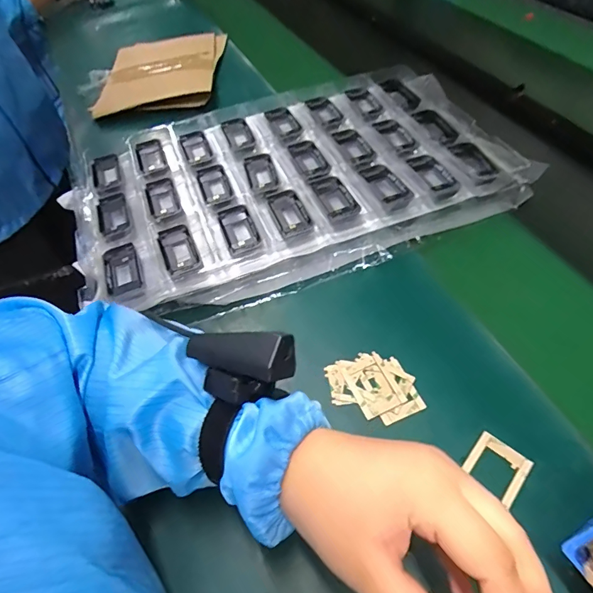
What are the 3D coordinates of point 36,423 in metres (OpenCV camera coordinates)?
(-0.153, 0.074, 0.241)

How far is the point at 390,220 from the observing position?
457 millimetres

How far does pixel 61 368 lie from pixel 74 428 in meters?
0.040

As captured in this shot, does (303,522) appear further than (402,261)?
No

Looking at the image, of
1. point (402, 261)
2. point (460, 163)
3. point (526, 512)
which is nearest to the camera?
point (526, 512)

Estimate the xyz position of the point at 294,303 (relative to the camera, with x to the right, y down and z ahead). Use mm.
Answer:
(-2, 7, 439)

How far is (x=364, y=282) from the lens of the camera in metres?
0.445

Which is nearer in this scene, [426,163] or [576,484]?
[576,484]

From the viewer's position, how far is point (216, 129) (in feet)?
1.892

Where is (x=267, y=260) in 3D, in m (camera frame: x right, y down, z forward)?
(-0.031, -0.038, 0.435)

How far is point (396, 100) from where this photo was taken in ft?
1.928

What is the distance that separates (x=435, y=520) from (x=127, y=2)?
1186 millimetres

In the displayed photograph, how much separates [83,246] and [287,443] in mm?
343

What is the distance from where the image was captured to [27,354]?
259 millimetres

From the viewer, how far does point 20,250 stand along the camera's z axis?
2.443 feet

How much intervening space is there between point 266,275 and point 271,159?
17.2 cm

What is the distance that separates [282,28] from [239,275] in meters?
1.069

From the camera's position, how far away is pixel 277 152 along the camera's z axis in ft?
1.747

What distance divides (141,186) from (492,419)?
1.523 feet

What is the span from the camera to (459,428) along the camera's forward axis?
1.129 ft

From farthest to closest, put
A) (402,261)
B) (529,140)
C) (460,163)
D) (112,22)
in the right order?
(112,22)
(529,140)
(460,163)
(402,261)

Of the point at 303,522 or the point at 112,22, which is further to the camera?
the point at 112,22

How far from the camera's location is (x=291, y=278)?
0.449 m
